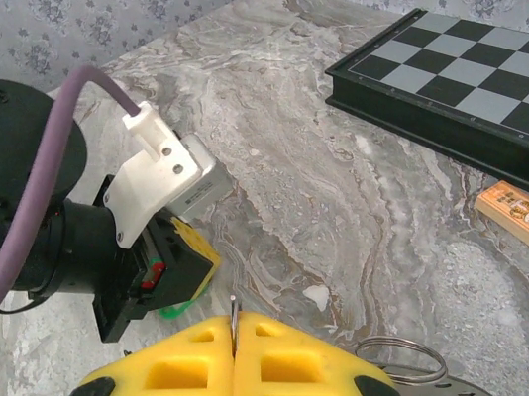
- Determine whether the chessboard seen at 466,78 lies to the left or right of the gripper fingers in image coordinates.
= right
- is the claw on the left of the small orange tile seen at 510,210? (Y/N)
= Y
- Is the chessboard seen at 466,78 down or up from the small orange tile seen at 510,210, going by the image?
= up
